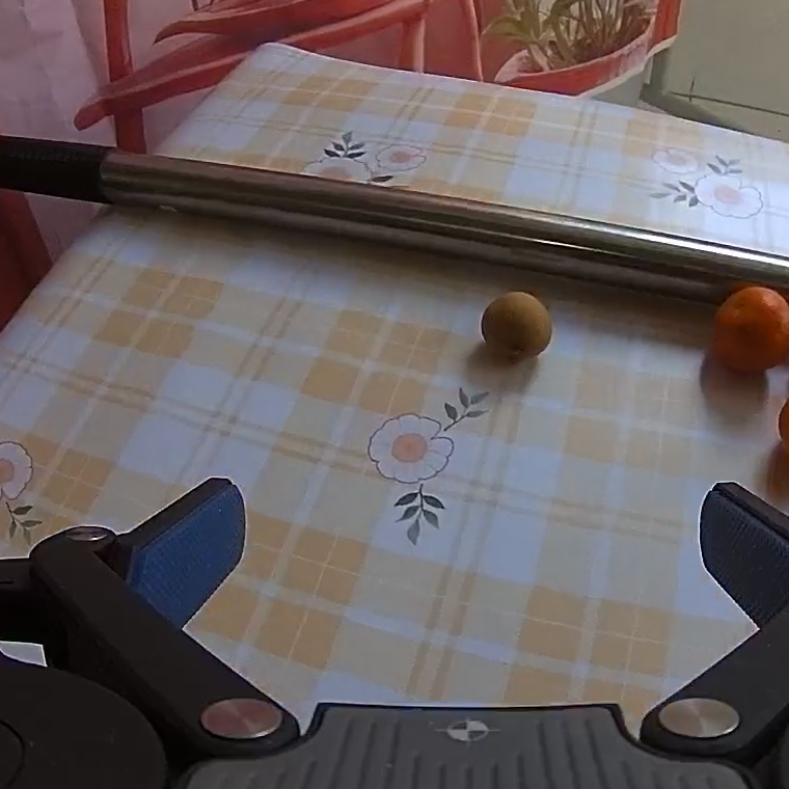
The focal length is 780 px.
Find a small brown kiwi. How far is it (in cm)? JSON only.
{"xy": [515, 323], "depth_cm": 30.7}
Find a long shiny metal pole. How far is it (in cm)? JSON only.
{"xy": [440, 225], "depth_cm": 34.7}
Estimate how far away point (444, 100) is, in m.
0.469
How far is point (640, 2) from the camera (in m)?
1.017
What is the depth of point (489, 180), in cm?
40.6
